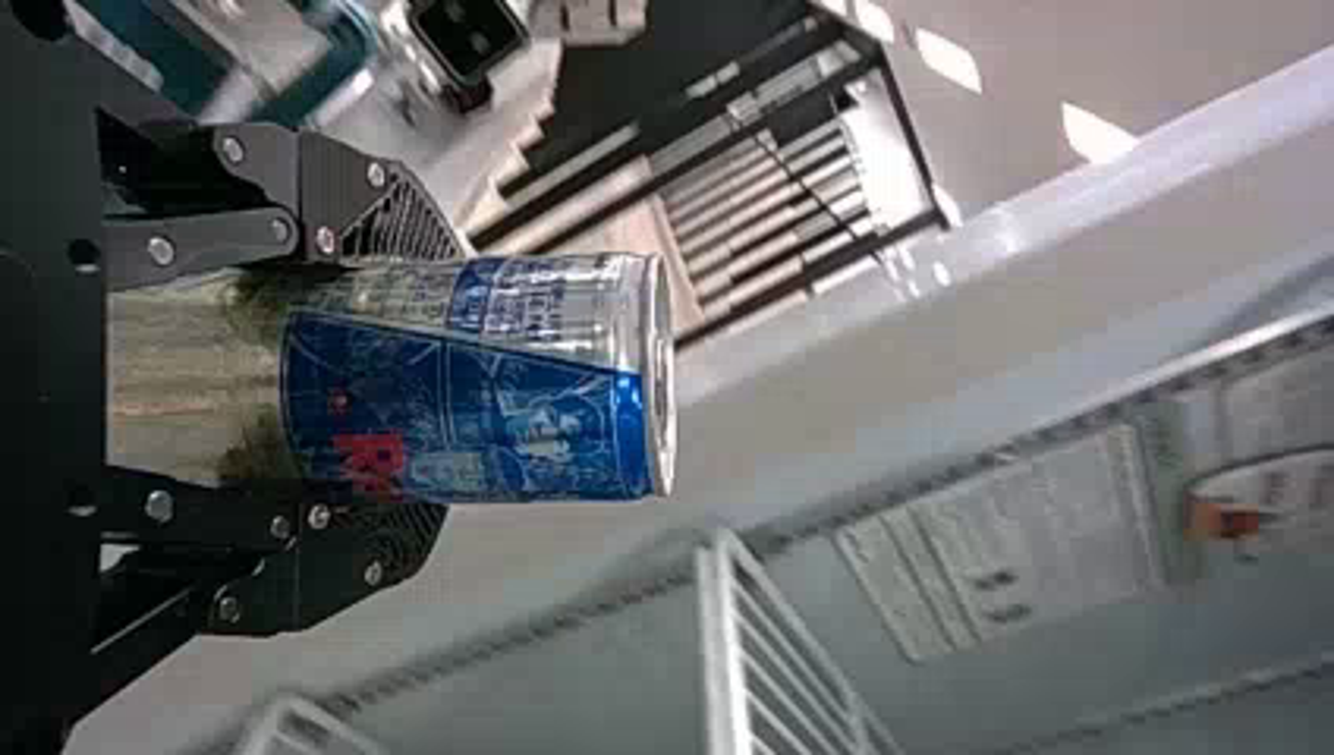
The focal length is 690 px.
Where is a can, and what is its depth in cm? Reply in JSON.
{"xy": [451, 382], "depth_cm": 12.3}
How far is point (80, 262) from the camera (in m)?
0.080
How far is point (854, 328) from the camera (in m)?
0.271
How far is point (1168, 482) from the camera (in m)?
0.319
